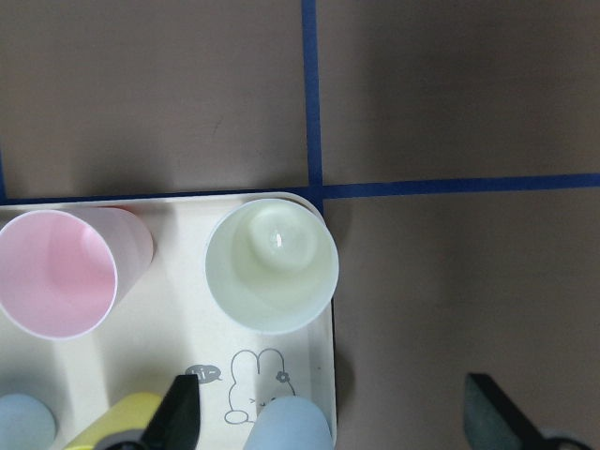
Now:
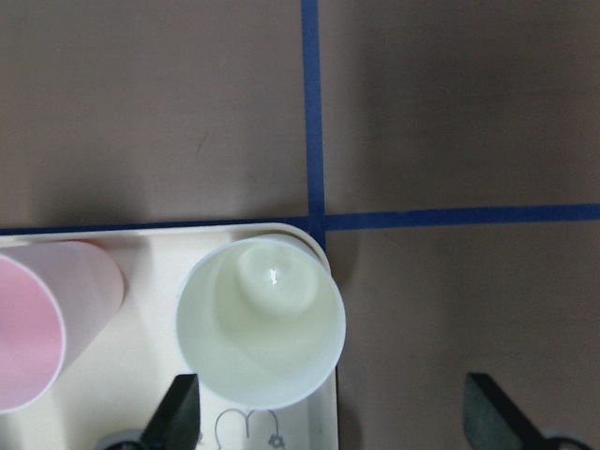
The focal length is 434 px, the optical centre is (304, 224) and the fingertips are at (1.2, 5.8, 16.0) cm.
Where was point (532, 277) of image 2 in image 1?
[518, 238]
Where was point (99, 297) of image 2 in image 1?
[136, 252]
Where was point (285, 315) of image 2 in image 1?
[289, 269]
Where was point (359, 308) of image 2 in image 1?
[352, 264]
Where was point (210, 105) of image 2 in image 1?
[224, 92]
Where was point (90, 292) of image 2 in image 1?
[129, 248]
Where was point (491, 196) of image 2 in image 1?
[478, 169]
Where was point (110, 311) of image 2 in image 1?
[143, 266]
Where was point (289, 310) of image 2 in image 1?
[292, 265]
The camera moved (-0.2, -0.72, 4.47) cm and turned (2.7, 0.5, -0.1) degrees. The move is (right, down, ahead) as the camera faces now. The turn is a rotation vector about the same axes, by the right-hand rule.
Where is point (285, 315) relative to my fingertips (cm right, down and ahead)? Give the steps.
In image 1: (289, 269)
Lens distortion: small
Corrected for the turn = (289, 269) rotated by (-2.7, -0.5, 0.1) degrees = (285, 290)
Disparity in y = 290 − 315 = -25 px
Pixels from centre = 290 − 224 = 66 px
Depth = (focal length × move down − pixels from centre × move ahead) ÷ disparity = (434 × (-0.72) − 66 × 4.47) ÷ (-25) = (-312.48 − 295.02) ÷ (-25) = -607.5 ÷ (-25) = 24.3 cm
Right of the camera = (x − centre x) × depth ÷ focal length = (285 − 304) × 24.3 ÷ 434 = -1.1 cm
Down from the camera = (y − centre y) × depth ÷ focal length = (315 − 224) × 24.3 ÷ 434 = 5.1 cm
From the fingertips = (right, down, depth) − fingertips = (-1.1, 5.1, 24.3) − (1.2, 5.8, 16.0) = (-2.3, -0.7, 8.3) cm
Between the fingers? no
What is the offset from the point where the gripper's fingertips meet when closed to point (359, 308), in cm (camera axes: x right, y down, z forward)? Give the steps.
In image 1: (352, 264)
Lens distortion: small
Corrected for the turn = (352, 264) rotated by (-2.7, -0.5, 0.1) degrees = (348, 285)
Disparity in y = 285 − 308 = -23 px
Pixels from centre = 285 − 224 = 61 px
Depth = (focal length × move down − pixels from centre × move ahead) ÷ disparity = (434 × (-0.72) − 61 × 4.47) ÷ (-23) = (-312.48 − 272.67) ÷ (-23) = -585.15 ÷ (-23) = 25.4 cm
Right of the camera = (x − centre x) × depth ÷ focal length = (359 − 304) × 25.4 ÷ 434 = 3.2 cm
Down from the camera = (y − centre y) × depth ÷ focal length = (308 − 224) × 25.4 ÷ 434 = 4.9 cm
From the fingertips = (right, down, depth) − fingertips = (3.2, 4.9, 25.4) − (1.2, 5.8, 16.0) = (2.0, -0.9, 9.4) cm
Between the fingers? no
